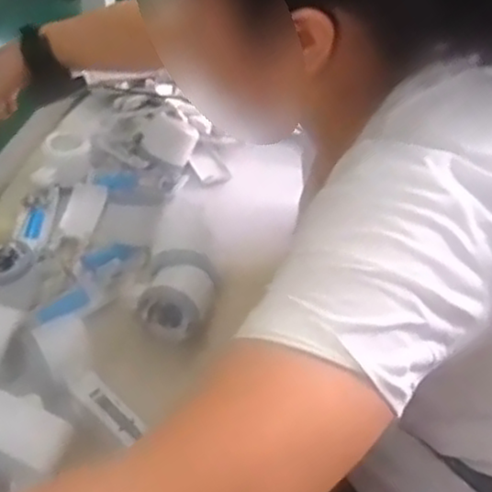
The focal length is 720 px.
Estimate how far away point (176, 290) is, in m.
0.616
